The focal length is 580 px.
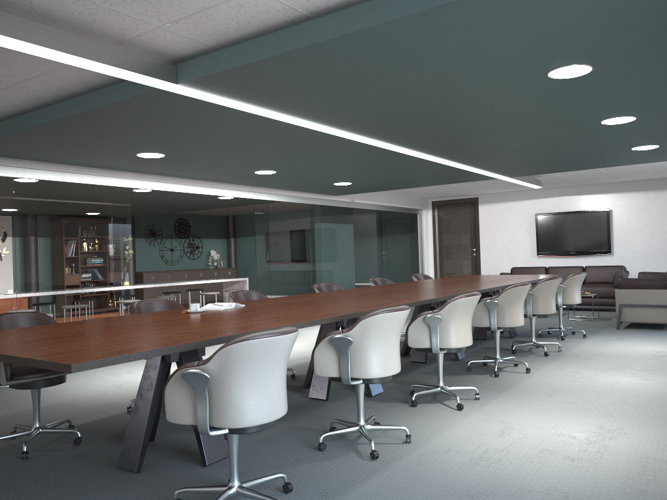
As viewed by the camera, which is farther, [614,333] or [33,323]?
[614,333]

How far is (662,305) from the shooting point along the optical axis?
7.01 meters

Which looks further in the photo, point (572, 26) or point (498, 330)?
point (498, 330)

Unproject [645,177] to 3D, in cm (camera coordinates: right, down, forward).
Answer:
(525, -122, 973)

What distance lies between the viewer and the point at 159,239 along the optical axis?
45.5ft

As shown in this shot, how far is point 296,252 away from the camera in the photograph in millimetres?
8833

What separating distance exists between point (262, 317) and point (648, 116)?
3.37 meters

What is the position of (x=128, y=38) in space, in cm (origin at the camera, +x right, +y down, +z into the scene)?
(-105, -109, 297)

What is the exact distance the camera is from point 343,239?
9903mm

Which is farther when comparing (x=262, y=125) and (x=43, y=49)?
(x=262, y=125)

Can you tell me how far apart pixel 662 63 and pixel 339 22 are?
6.07 feet

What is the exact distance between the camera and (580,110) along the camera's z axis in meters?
4.16

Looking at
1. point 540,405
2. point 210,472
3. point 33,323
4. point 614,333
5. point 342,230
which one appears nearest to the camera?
point 210,472

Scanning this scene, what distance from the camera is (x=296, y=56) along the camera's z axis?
285 cm

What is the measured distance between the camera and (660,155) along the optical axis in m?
6.37

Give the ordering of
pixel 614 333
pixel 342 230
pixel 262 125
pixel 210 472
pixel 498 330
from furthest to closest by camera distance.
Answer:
pixel 342 230, pixel 614 333, pixel 498 330, pixel 262 125, pixel 210 472

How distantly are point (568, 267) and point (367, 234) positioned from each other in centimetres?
357

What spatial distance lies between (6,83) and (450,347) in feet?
10.9

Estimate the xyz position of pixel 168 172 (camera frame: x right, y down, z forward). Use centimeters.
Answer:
(-185, -86, 647)

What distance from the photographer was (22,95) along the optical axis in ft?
12.8

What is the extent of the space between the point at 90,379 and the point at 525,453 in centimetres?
388

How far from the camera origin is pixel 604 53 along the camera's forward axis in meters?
2.95

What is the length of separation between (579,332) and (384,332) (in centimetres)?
501
